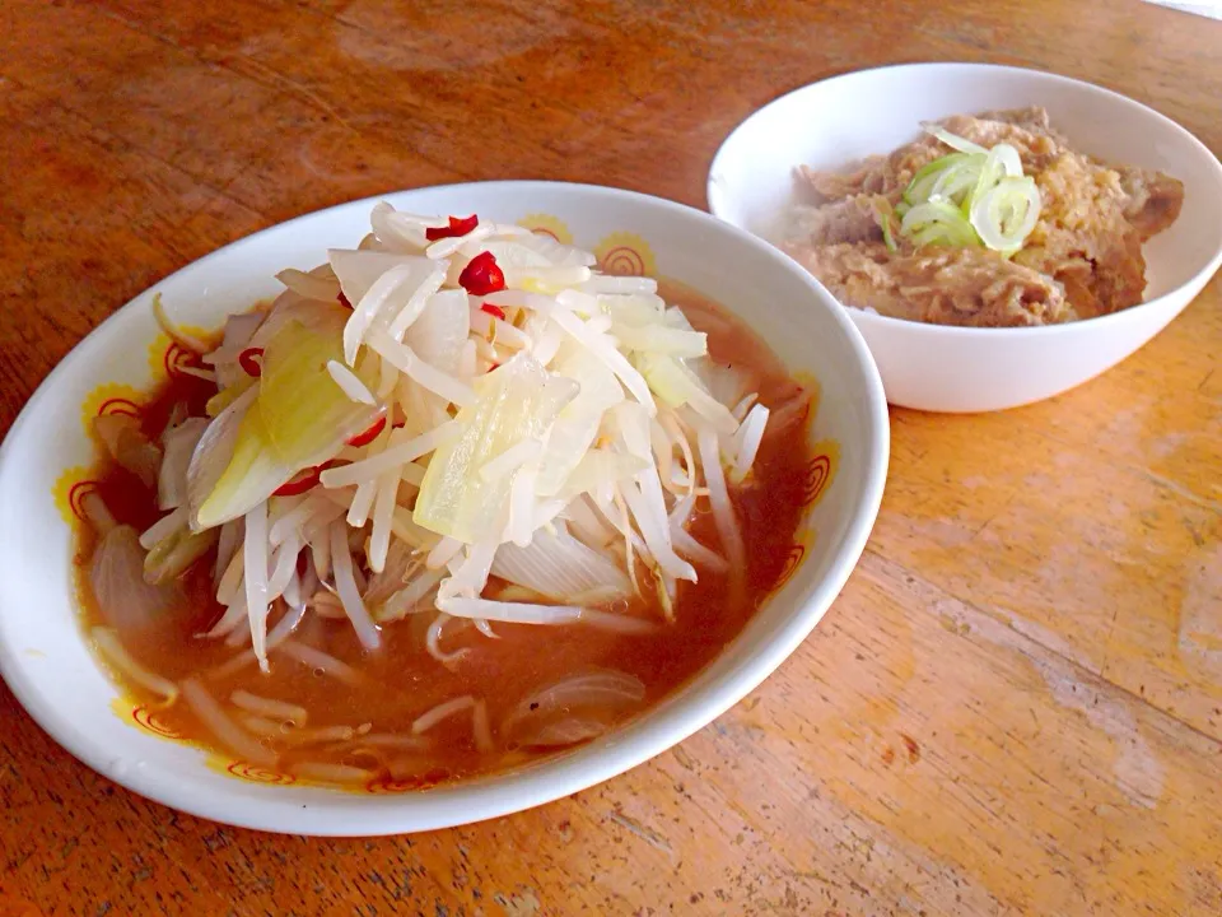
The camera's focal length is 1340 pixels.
From the camera's point of view, which is nearer: the surface at column 155, row 353 or the red broth?
Answer: The red broth is closer.
What distance is the surface at column 561, row 712 from the camera at, in centimeters?
Answer: About 32.7 cm from the camera.
How far off is the sliced onion seen at column 559, row 567 from whoever took this picture, in centimeters?
Answer: Estimated at 35.1 cm.
Is the surface at column 371, row 721 less than 14 cm out from the lens? (Y/N)
Answer: N
How far are the surface at column 561, row 712 and the red broth seen at column 484, row 661 from each other, in centimeters?
Answer: It comes to 2.9 cm.
In this picture, how far from the camera is the surface at column 671, row 381, in centimeters?
Answer: Depth: 37.1 cm.
In three-dimensional space, how far apart are the surface at column 371, row 721 and the sliced onion seen at column 559, row 567, in centimeters?
Answer: It's about 6.2 cm.
